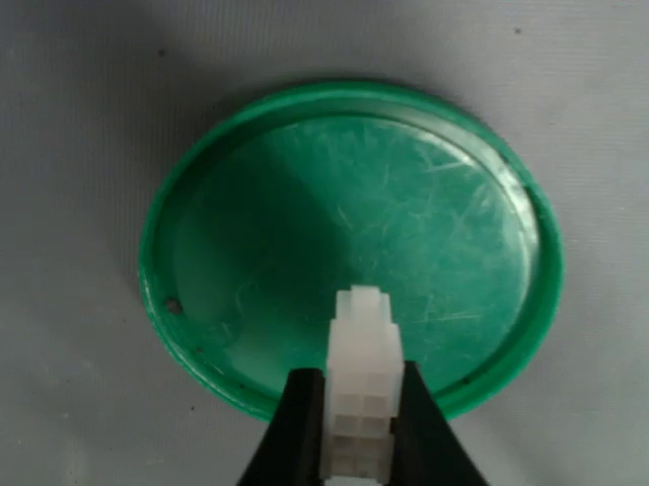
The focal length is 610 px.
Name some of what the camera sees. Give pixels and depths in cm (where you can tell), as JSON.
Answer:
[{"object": "green lid", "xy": [406, 203], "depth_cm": 12.1}, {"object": "white terminal", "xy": [364, 345]}]

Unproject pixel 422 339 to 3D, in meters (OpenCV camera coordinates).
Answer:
(0.022, 0.022, 0.140)

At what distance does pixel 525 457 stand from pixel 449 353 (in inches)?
1.84

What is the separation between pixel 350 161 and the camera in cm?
11.7

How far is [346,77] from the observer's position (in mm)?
111

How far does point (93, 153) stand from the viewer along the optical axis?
121mm

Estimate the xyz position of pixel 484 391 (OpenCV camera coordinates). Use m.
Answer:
(0.037, 0.035, 0.144)

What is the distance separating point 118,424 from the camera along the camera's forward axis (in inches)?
6.40

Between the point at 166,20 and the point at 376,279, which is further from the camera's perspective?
the point at 376,279

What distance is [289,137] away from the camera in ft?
0.38

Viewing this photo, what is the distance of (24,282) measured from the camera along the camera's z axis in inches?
5.44

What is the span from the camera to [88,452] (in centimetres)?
16.8

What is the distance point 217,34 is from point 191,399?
0.301 feet

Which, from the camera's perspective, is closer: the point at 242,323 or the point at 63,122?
the point at 63,122

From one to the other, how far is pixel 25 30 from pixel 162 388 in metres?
0.09

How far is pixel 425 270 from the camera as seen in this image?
12.9 centimetres
